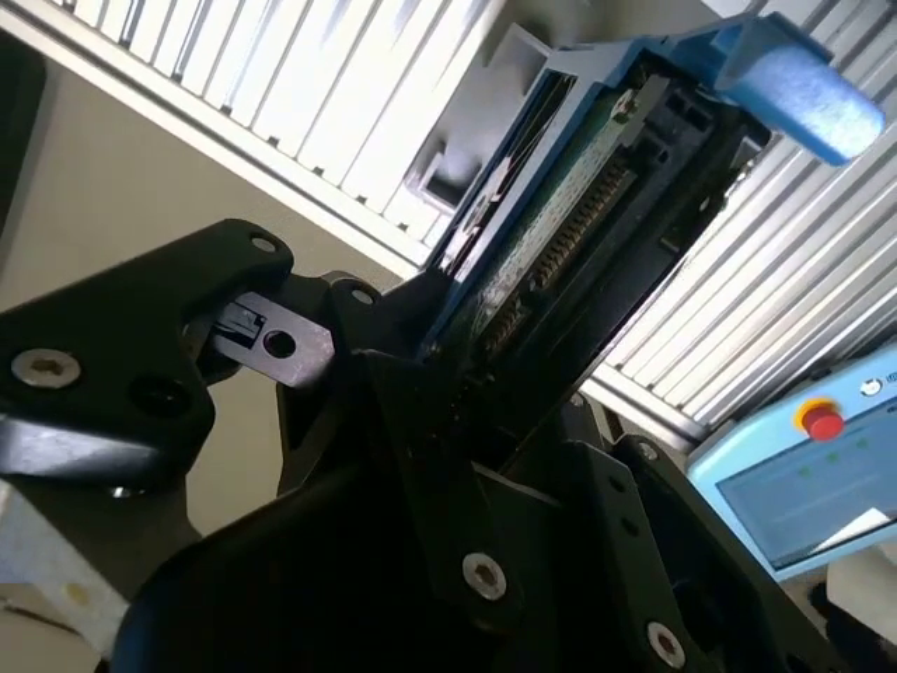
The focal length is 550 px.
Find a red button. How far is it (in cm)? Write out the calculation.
Location: (823, 424)
Edge pixels: (810, 411), (836, 436)
Size in pixels = √((836 - 810)² + (436 - 411)²) = 36 px
True size ≈ 3.1 cm
Distance = focal length × true size / size in pixels = 550 × 3.1 / 36 = 47.4 cm
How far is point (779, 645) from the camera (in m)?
0.079
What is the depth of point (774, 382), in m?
0.525
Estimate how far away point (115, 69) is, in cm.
41.8
